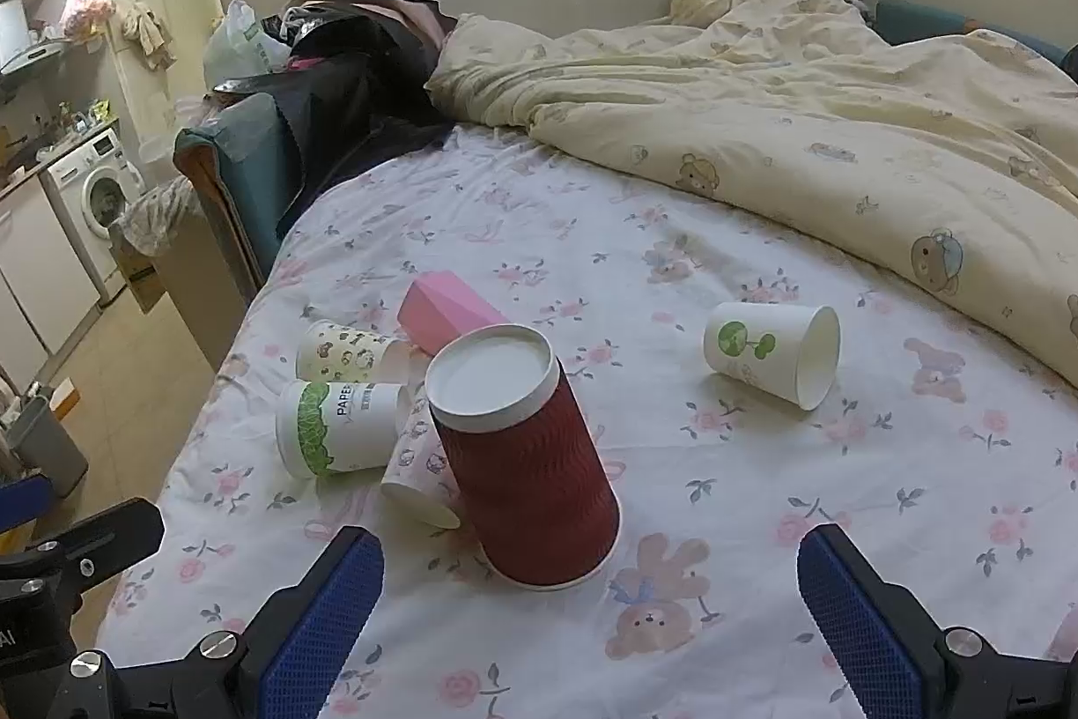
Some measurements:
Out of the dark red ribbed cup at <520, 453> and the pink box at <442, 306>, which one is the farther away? The pink box.
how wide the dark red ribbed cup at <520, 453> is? Around 63 mm.
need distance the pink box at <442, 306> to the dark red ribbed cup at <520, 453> Around 214 mm.
